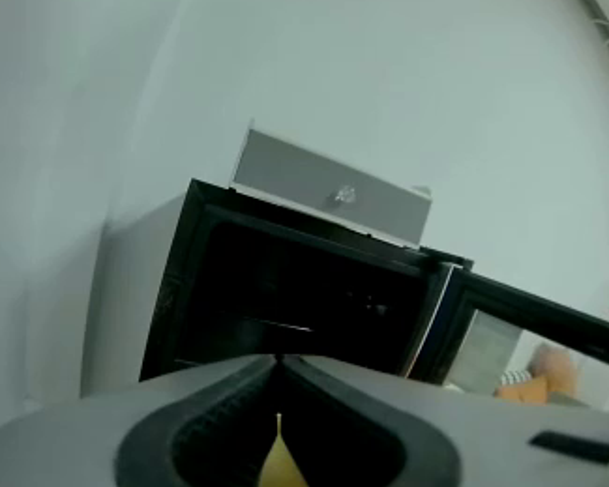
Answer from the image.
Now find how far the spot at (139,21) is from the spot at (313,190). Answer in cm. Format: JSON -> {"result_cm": 53.3}
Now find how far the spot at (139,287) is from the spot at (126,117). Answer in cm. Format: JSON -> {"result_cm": 37.0}
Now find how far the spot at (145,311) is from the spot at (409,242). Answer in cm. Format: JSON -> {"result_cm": 57.0}
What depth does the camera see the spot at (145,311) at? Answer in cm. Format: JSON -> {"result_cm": 58.5}
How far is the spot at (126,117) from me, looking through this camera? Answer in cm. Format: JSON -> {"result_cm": 45.2}
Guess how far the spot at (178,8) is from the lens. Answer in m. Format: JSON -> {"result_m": 0.446}
